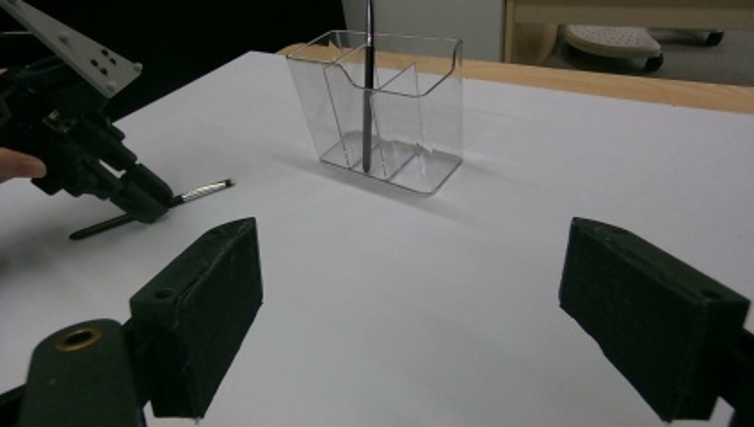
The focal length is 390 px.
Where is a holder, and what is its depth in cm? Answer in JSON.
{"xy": [418, 98], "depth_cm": 25.0}
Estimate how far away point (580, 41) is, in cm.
165.5
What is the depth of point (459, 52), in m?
0.27
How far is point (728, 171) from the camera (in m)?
0.27
